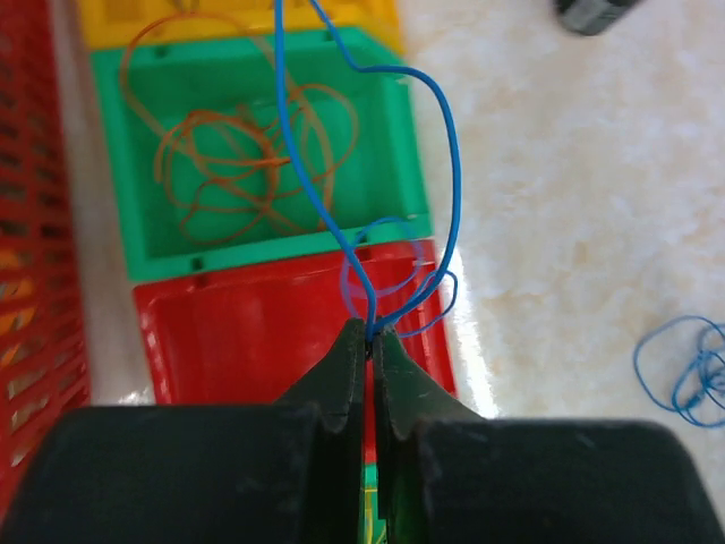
The difference in camera distance, the spot at (625, 389) minus the spot at (382, 53), is 9.5 cm.
The spot at (270, 48) has a depth from the camera of 23.7 cm.
In camera coordinates, the spot at (502, 159) has a depth of 34.0 cm.
Judging by eye, the spot at (124, 78) is 22.7 cm from the camera.
